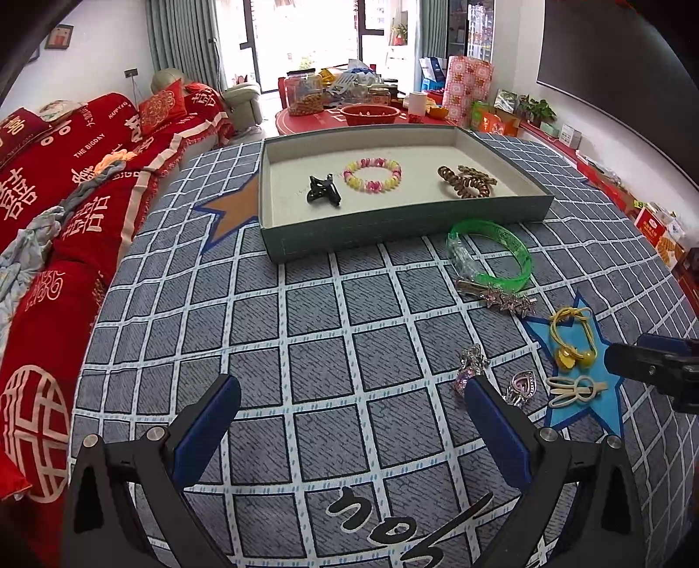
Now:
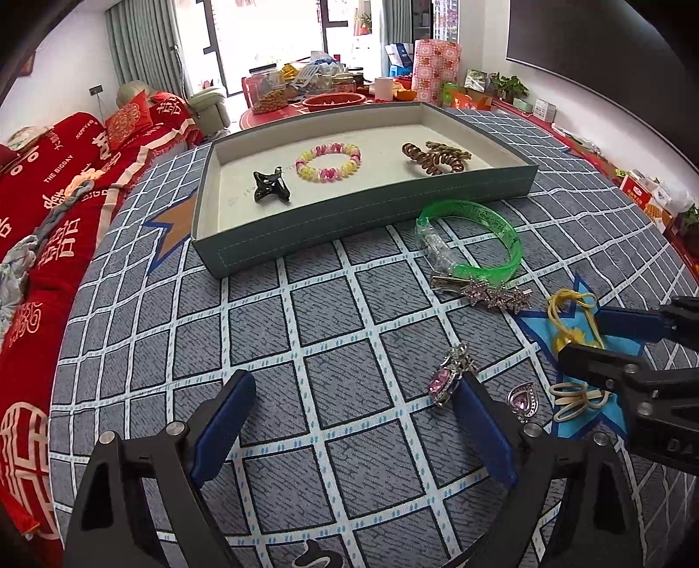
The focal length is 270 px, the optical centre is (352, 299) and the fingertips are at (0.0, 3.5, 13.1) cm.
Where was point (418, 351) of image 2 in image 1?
[444, 337]
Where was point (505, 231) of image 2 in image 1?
[520, 250]
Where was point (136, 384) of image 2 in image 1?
[189, 348]
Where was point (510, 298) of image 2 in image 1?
[518, 304]
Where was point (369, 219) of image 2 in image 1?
[408, 229]
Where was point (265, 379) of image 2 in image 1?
[318, 349]
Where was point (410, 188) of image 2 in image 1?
[443, 207]
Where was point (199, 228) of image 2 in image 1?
[262, 219]
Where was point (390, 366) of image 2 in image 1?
[422, 347]
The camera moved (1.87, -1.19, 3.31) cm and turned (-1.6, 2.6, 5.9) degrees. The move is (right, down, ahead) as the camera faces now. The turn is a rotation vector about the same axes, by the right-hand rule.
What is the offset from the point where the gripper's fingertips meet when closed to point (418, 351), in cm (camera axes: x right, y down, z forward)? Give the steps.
In image 1: (444, 337)
Lens distortion: small
Without the rotation = (444, 337) rotated by (1.6, -2.6, -5.9) degrees = (433, 320)
Disparity in y = 320 - 351 = -31 px
Pixels from centre = 320 - 299 = 21 px
Depth = (focal length * move down - pixels from centre * move ahead) / disparity = (270 * (-1.19) - 21 * 3.31) / (-31) = (-321.3 - 69.51) / (-31) = -390.81 / (-31) = 12.6 cm
Right of the camera = (x - centre x) * depth / focal length = (418 - 352) * 12.6 / 270 = 3.1 cm
Down from the camera = (y - centre y) * depth / focal length = (351 - 299) * 12.6 / 270 = 2.4 cm
From the fingertips = (right, down, depth) - fingertips = (3.1, 2.4, 12.6) - (0.0, 3.5, 13.1) = (3.1, -1.1, -0.5) cm
Between the fingers? maybe
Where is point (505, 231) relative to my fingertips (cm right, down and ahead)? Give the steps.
In image 1: (520, 250)
Lens distortion: too large to triangulate
Estimated depth ≈ 16.7 cm
Right of the camera ≈ 11.0 cm
Down from the camera ≈ -4.9 cm
From the fingertips = (right, down, depth) - fingertips = (11.0, -4.9, 16.7) - (0.0, 3.5, 13.1) = (11.0, -8.4, 3.6) cm
Between the fingers? no
